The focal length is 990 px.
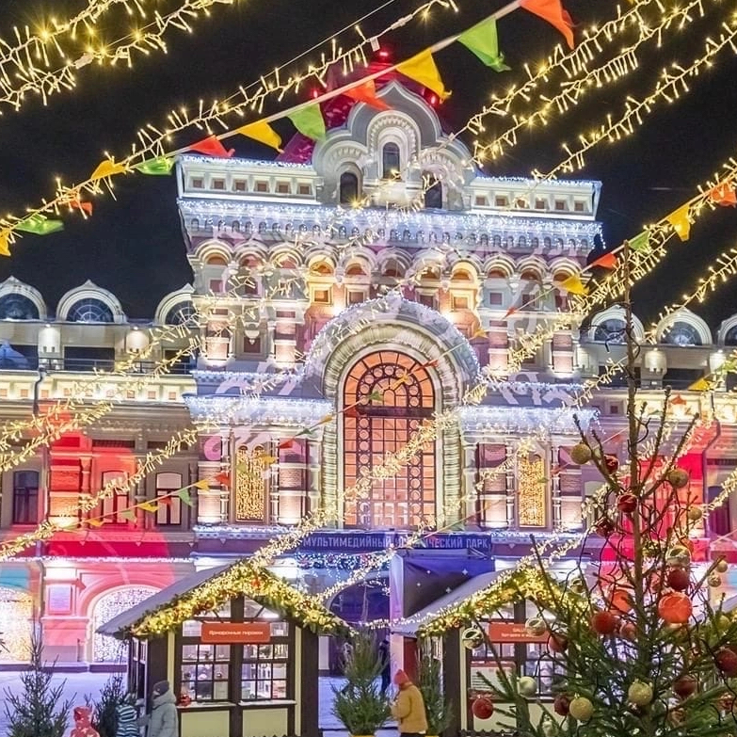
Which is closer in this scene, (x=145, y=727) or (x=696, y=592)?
(x=696, y=592)

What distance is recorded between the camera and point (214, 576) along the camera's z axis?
1520 centimetres

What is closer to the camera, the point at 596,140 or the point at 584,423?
the point at 596,140

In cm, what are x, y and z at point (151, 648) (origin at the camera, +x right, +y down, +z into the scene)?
(-328, 423, 1481)

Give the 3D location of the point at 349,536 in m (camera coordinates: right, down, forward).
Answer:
(-0.54, 4.76, 27.96)

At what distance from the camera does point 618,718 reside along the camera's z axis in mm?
4519

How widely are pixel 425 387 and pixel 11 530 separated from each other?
13534 mm

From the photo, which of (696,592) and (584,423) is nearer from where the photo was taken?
(696,592)

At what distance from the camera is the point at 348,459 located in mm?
30310

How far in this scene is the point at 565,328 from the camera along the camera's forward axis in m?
31.2

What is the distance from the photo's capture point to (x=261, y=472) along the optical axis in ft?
96.1

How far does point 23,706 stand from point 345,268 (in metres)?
19.9

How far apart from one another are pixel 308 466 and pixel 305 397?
206 centimetres

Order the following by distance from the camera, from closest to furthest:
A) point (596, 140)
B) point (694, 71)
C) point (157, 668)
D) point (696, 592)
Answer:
point (696, 592) < point (694, 71) < point (596, 140) < point (157, 668)

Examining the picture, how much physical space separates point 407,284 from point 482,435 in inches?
205

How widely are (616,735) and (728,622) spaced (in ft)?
3.11

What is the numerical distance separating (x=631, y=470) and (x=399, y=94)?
27.8 m

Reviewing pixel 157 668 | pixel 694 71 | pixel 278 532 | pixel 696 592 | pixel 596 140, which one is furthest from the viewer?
pixel 278 532

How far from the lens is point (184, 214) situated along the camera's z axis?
30.5m

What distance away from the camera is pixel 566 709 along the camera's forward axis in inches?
183

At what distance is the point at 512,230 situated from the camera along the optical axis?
31633mm

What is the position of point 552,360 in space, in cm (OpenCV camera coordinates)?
(587, -24, 3154)

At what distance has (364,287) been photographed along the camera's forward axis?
3100 centimetres
